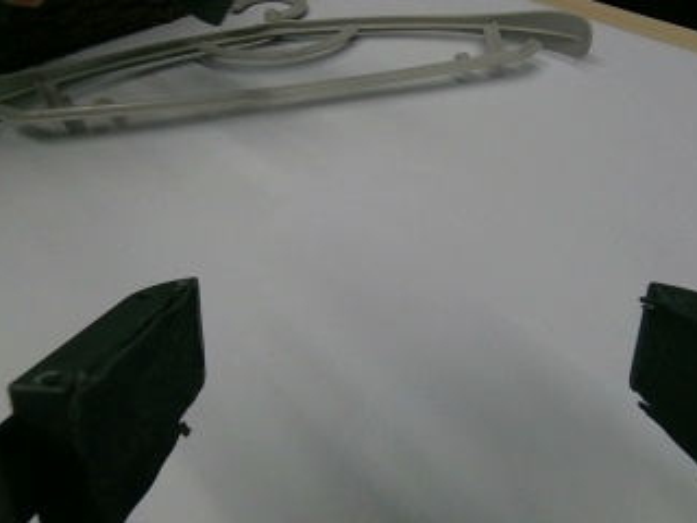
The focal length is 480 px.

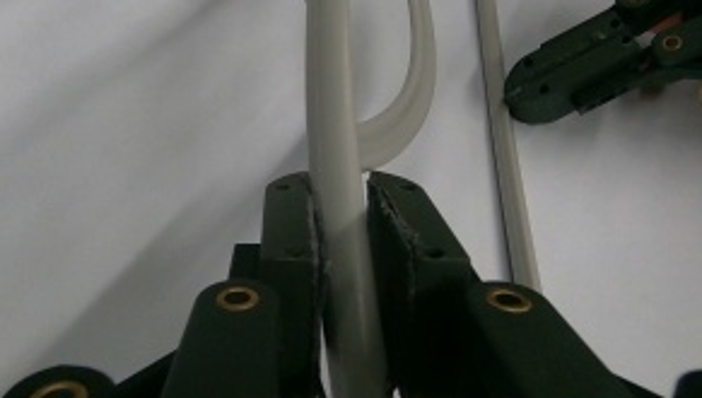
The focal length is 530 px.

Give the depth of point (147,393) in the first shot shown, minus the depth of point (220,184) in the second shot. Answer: -7.9 cm.
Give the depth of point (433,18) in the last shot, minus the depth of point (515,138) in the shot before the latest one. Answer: -6.0 cm.
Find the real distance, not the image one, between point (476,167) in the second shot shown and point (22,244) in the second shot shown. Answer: Roughly 14.3 cm.
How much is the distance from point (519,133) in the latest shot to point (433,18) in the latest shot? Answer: Roughly 5.9 cm.
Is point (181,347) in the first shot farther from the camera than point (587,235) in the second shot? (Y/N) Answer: N.
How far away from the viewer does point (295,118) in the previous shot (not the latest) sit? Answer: Roughly 29.9 cm.
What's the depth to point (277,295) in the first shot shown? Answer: Roughly 21.4 cm.
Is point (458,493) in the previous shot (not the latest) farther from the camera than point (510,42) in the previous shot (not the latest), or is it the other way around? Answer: Point (510,42) in the previous shot (not the latest).
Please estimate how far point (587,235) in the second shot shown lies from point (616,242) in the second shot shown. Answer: Roughly 1.2 cm.
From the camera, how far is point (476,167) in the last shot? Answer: Roughly 18.8 cm.
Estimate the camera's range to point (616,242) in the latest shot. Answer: Roughly 19.5 cm.
